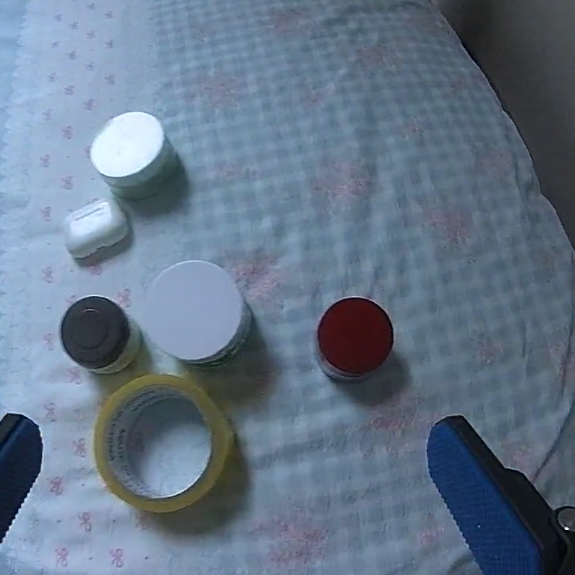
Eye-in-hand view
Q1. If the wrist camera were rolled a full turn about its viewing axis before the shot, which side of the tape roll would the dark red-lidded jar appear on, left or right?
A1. right

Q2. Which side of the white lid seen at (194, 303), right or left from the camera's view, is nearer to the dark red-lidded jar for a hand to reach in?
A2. right

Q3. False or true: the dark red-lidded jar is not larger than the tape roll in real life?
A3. true

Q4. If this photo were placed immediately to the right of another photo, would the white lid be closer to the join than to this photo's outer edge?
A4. yes

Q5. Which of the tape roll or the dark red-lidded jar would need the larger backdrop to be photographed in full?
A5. the tape roll

